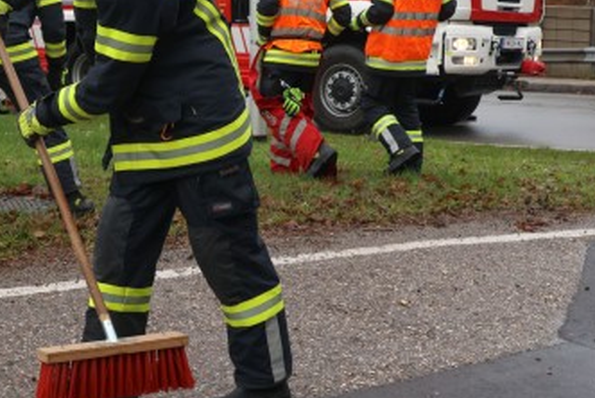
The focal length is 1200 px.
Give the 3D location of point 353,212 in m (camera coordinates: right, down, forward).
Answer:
(0.34, 0.08, 7.35)

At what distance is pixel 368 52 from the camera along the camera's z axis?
9.08 m

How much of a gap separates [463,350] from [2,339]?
180cm

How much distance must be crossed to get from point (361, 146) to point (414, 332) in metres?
6.28

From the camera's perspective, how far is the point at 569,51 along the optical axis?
23.6 m

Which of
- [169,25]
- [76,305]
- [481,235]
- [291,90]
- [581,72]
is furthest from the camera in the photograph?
[581,72]

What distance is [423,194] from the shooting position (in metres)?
8.06

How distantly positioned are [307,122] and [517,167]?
6.30 ft

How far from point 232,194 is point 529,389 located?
1.32 meters

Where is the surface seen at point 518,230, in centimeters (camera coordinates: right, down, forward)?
(129, 18, 711)

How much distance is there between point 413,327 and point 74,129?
704 centimetres

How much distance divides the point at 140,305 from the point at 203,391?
1.35ft

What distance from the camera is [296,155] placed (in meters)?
8.64

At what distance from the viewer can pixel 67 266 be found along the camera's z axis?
585 centimetres

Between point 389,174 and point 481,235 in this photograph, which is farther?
point 389,174

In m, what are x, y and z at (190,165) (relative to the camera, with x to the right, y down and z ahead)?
(-0.34, -0.11, 3.86)

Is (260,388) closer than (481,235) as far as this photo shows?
Yes

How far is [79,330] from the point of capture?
4794 mm

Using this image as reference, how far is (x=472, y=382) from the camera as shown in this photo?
439 cm

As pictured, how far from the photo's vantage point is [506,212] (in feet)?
25.2

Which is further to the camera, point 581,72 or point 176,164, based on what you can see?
point 581,72

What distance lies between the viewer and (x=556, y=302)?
5524 millimetres

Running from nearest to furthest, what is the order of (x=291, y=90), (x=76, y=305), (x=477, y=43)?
(x=76, y=305) < (x=291, y=90) < (x=477, y=43)
